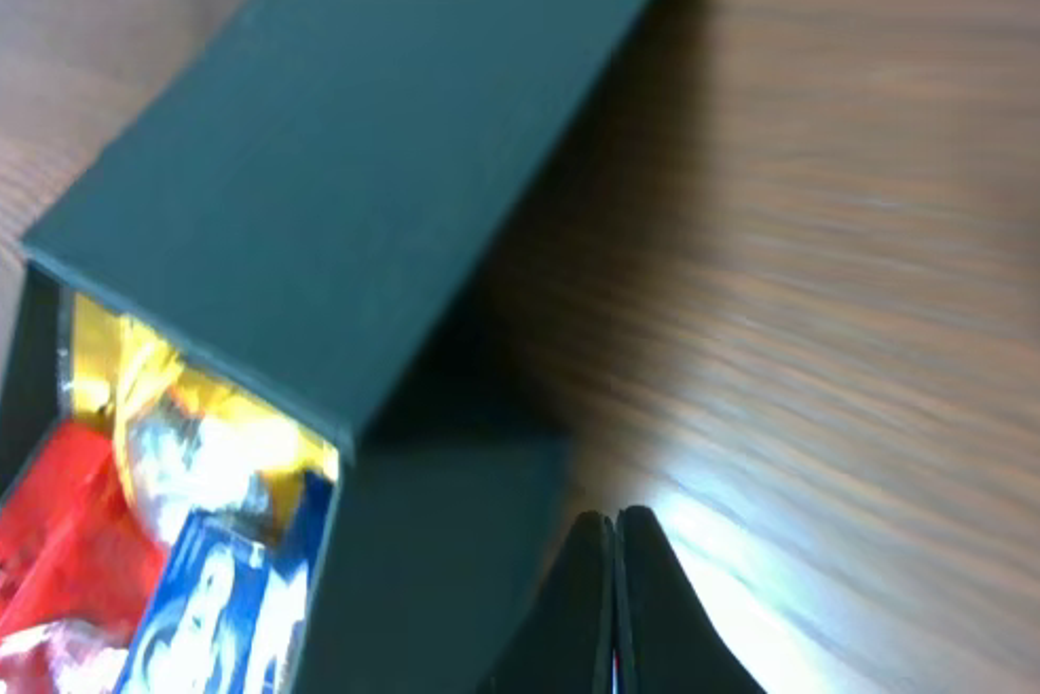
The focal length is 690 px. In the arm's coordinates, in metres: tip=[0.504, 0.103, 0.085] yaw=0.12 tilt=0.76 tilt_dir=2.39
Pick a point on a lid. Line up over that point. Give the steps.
Lid: at (280, 221)
Spot straight below the gripper: (795, 489)
Gap right in the image ≈ -0.123 m
Gap up in the image ≈ 0.070 m
Image right, in the arm's axes = (cos(yaw), sin(yaw)) = (cos(0.12), sin(0.12)) = (0.993, 0.120)
Image up, in the arm's axes = (-sin(yaw), cos(yaw)) = (-0.120, 0.993)
Move = gap right × image right + gap up × image up = -0.123 × (0.993, 0.120) + 0.070 × (-0.120, 0.993) = (-0.131, 0.055) m
Goal = tip + move = (0.504, 0.103) + (-0.131, 0.055) = (0.373, 0.158) m
Length of the move = √((-0.131)² + 0.055²) = 0.142 m
Lined up before the move (within 0.02 m)? 0.142 ≥ 0.02, so no
